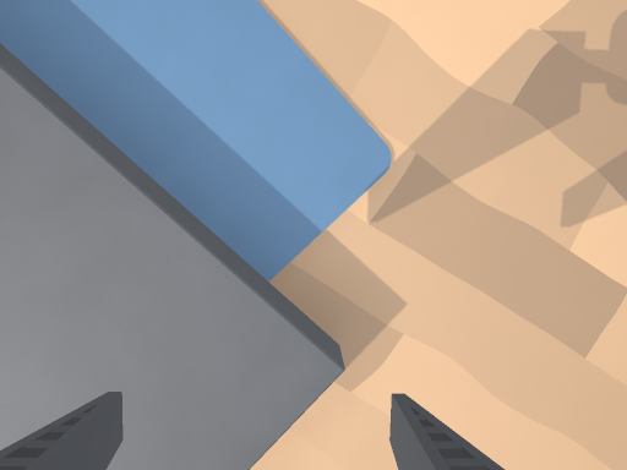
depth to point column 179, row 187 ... 22.3 centimetres.
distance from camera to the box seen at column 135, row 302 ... 19.6 centimetres.
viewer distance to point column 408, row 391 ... 23.9 centimetres.
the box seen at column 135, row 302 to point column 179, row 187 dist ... 5.7 centimetres.
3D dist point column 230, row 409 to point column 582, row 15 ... 23.6 centimetres.
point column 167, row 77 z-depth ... 21.7 centimetres.
